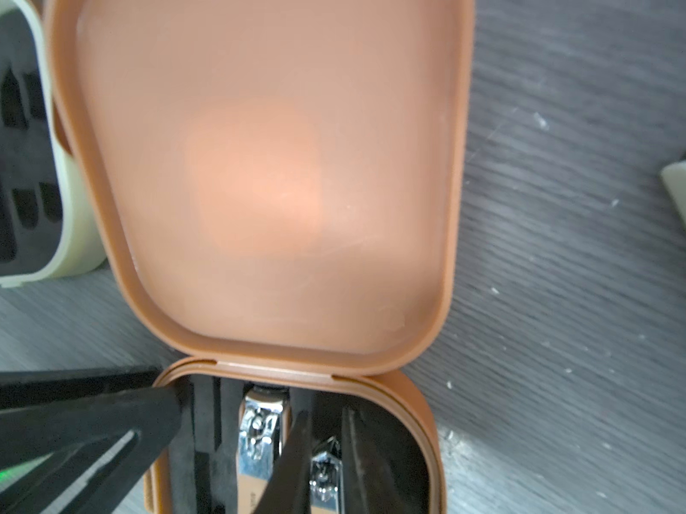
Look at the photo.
Compute the depth of the larger clipper @ (260, 431) in camera coordinates.
Answer: 9.5 centimeters
Work out how far the small clipper @ (324, 476) is from the camera's viewpoint.
Answer: 9.3 centimeters
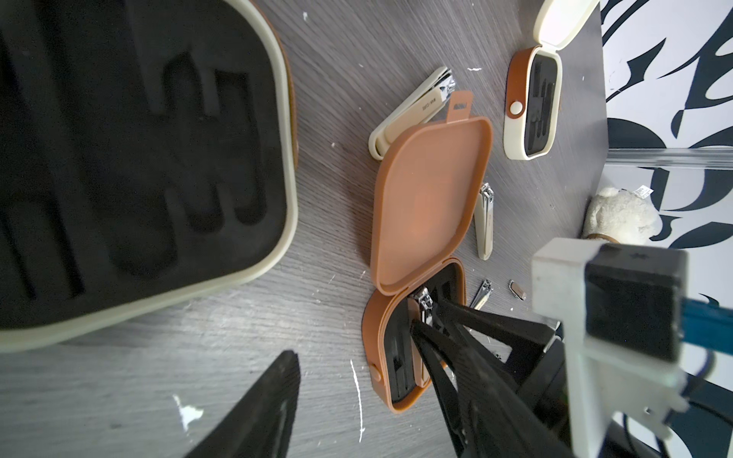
Compute the depth of the open cream case @ (138, 159) in camera coordinates.
Answer: 8.8 centimeters
Work out how far the brown lid @ (428, 199) is from the camera's viewpoint.
Answer: 16.6 centimeters
